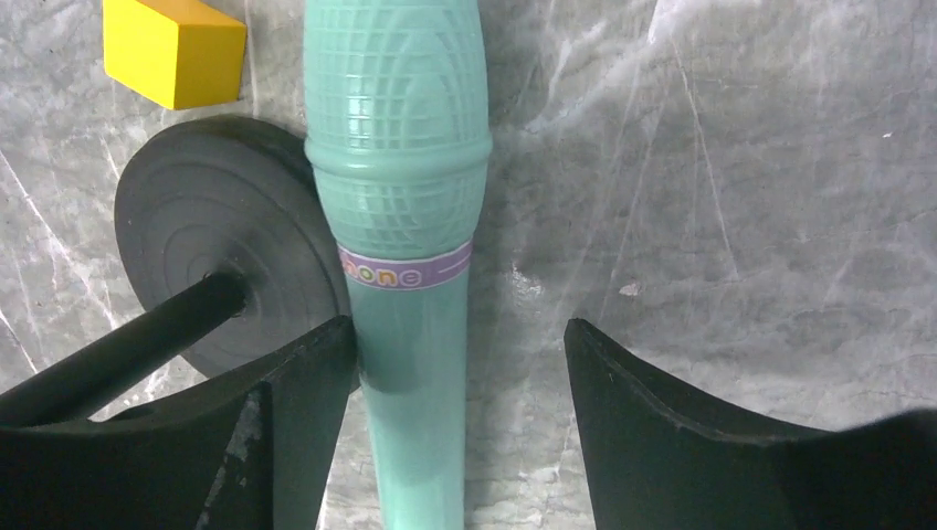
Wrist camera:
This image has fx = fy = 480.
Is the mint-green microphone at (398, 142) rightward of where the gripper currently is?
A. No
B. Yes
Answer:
A
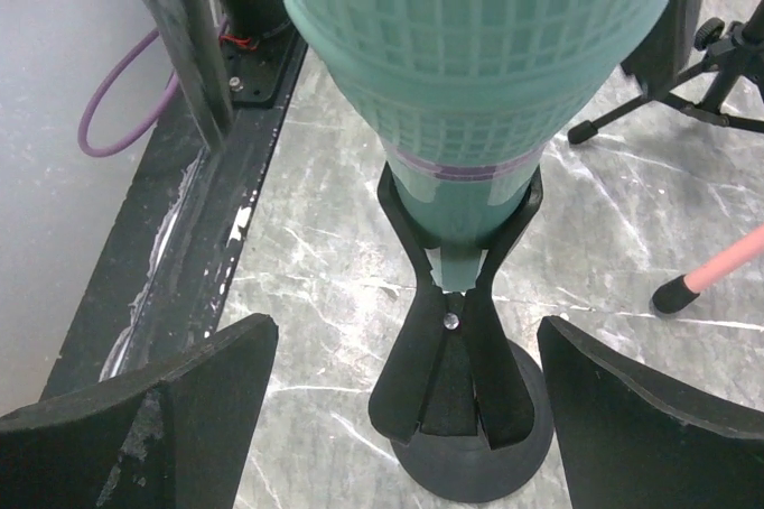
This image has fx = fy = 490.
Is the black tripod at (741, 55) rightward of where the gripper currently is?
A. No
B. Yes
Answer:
B
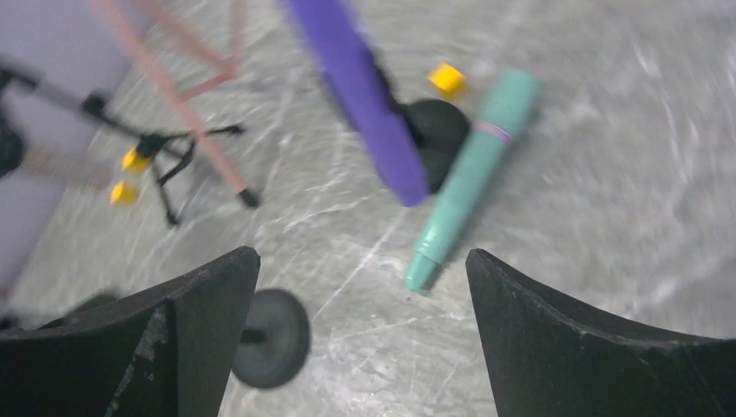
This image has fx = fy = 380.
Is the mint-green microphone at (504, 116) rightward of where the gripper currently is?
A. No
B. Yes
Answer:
B
